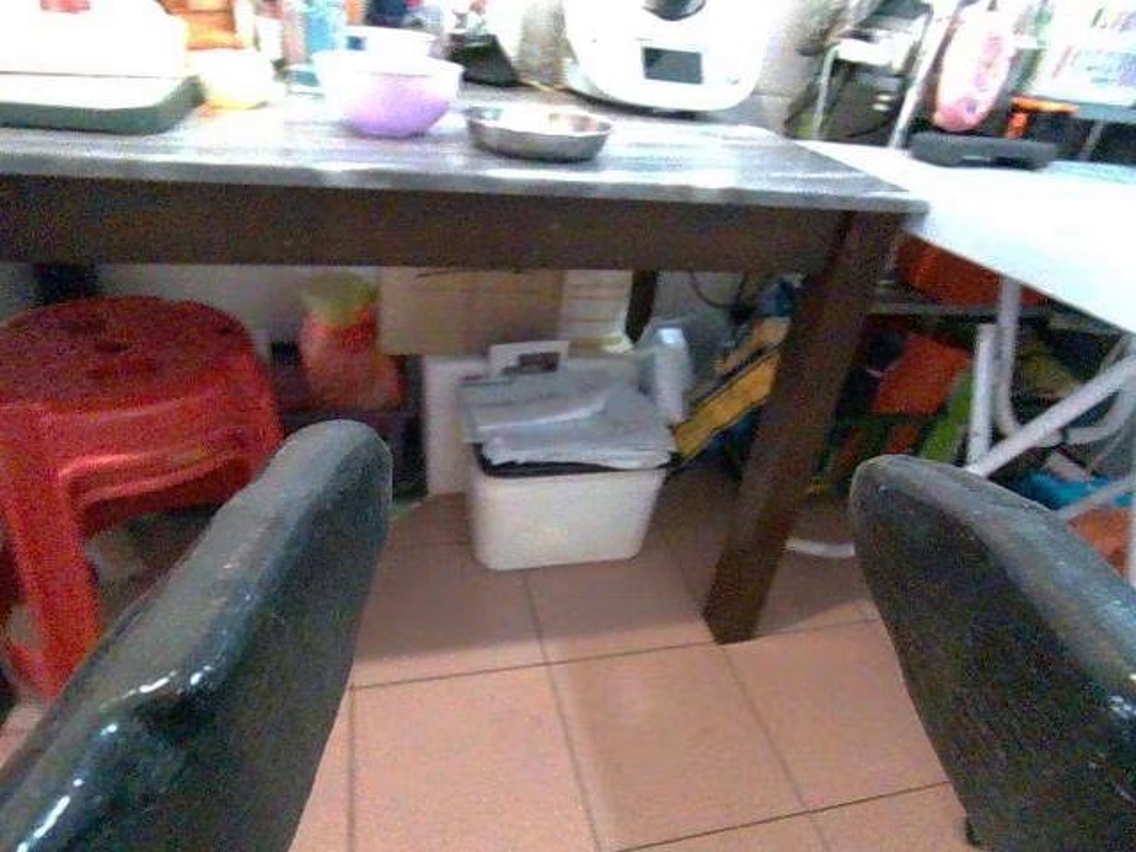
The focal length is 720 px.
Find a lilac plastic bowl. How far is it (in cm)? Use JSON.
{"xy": [387, 98], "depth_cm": 66.3}
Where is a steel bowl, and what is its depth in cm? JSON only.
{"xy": [535, 134], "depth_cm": 65.0}
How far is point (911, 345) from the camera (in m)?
1.252
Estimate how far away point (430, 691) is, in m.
1.012
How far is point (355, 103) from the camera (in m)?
0.673
